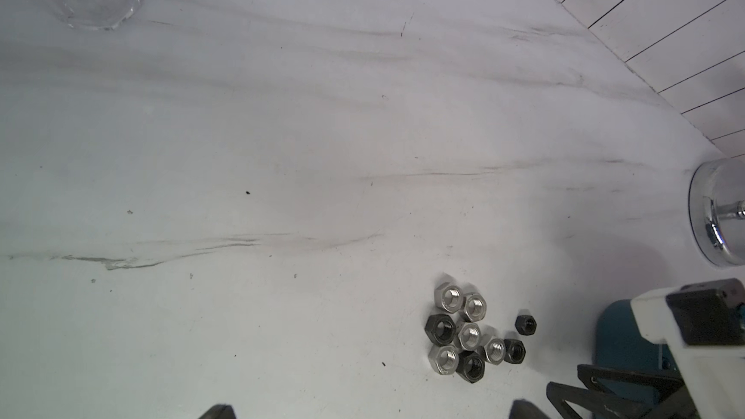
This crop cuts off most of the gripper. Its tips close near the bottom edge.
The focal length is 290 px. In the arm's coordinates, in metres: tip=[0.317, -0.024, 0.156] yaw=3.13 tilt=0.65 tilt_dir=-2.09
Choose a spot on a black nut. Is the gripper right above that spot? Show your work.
Black nut: pixel (440, 328)
Going straight down, the gripper lands at: (298, 336)
Offset right in the picture ≈ 0.126 m
Offset up in the picture ≈ -0.002 m
Picture right, in the arm's axes = (cos(yaw), sin(yaw)) = (cos(3.13), sin(3.13)) = (-1.000, 0.012)
Picture up, in the arm's axes = (-sin(yaw), cos(yaw)) = (-0.012, -1.000)
Move = offset right * picture right + offset up * picture up = 0.126 * (-1.000, 0.012) + (-0.002) * (-0.012, -1.000) = (-0.126, 0.004) m
Goal = tip + move = (0.317, -0.024) + (-0.126, 0.004) = (0.191, -0.020) m
Distance to move = sqrt((-0.126)^2 + 0.004^2) = 0.126 m
Lined up (within 0.02 m)? 0.126 >= 0.02, so no
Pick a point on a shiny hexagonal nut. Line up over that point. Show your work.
Shiny hexagonal nut: pixel (448, 298)
Going straight down, the gripper lands at: (298, 336)
Offset right in the picture ≈ 0.137 m
Offset up in the picture ≈ 0.025 m
Picture right, in the arm's axes = (cos(yaw), sin(yaw)) = (cos(3.13), sin(3.13)) = (-1.000, 0.012)
Picture up, in the arm's axes = (-sin(yaw), cos(yaw)) = (-0.012, -1.000)
Move = offset right * picture right + offset up * picture up = 0.137 * (-1.000, 0.012) + 0.025 * (-0.012, -1.000) = (-0.137, -0.023) m
Goal = tip + move = (0.317, -0.024) + (-0.137, -0.023) = (0.180, -0.047) m
Distance to move = sqrt((-0.137)^2 + (-0.023)^2) = 0.139 m
Lined up already (within 0.02 m)? 0.139 >= 0.02, so no
